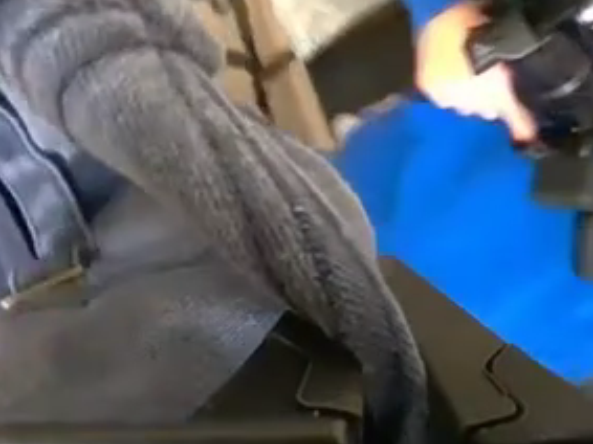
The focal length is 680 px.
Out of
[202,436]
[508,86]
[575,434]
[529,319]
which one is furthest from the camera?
[529,319]

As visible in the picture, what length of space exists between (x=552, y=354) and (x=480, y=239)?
140 mm

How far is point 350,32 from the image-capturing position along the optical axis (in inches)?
92.61

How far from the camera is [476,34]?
0.524m

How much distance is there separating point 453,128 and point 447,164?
4.1 centimetres

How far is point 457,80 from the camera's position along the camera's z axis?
0.555 metres

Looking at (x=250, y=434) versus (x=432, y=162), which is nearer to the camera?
(x=250, y=434)

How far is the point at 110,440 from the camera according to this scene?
3.6 cm

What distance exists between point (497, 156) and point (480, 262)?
0.112 m

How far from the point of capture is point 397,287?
0.092m

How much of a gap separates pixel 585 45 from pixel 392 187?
280 millimetres

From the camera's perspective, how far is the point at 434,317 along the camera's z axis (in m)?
0.082

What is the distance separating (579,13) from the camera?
1.612 feet

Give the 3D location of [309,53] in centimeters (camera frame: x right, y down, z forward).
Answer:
(4.8, -61.8, 244.8)

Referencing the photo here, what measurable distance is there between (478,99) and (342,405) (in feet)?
1.765

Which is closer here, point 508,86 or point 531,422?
point 531,422

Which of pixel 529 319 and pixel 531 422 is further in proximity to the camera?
pixel 529 319

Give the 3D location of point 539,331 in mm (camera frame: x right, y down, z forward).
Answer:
(249, 112, 696)

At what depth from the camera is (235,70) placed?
230.4 cm

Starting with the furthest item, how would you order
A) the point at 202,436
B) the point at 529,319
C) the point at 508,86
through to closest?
the point at 529,319 → the point at 508,86 → the point at 202,436

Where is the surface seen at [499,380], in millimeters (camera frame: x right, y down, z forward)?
(20, 15, 67)

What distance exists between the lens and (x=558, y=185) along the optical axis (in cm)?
58.1
